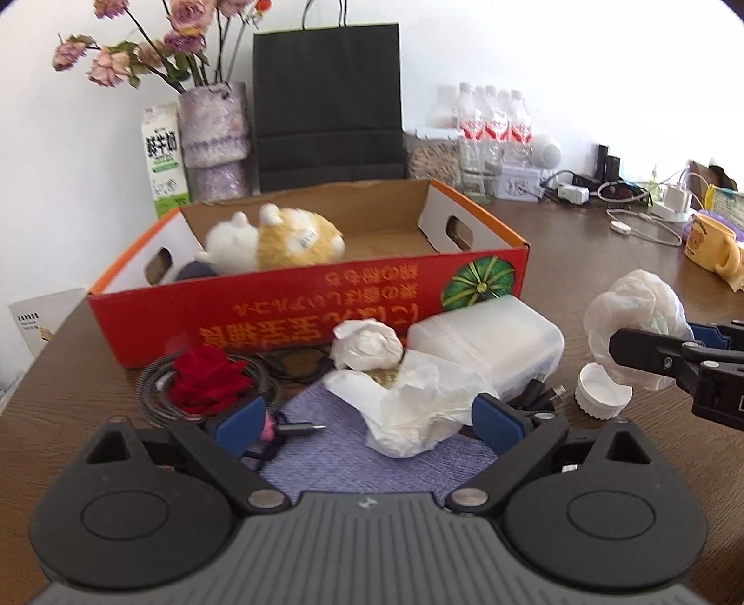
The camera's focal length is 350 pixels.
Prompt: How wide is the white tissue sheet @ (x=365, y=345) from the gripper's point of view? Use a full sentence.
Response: The white tissue sheet @ (x=365, y=345) measures 3.0 cm across.

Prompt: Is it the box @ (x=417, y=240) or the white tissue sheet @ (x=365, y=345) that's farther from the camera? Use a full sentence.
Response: Of the box @ (x=417, y=240) and the white tissue sheet @ (x=365, y=345), the one sitting further away is the box.

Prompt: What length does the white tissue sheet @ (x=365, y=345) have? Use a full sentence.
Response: At full length, the white tissue sheet @ (x=365, y=345) measures close to 4.3 cm.

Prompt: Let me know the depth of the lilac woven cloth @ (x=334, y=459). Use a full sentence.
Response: As far as I can tell, the lilac woven cloth @ (x=334, y=459) is 17.5 cm from the camera.

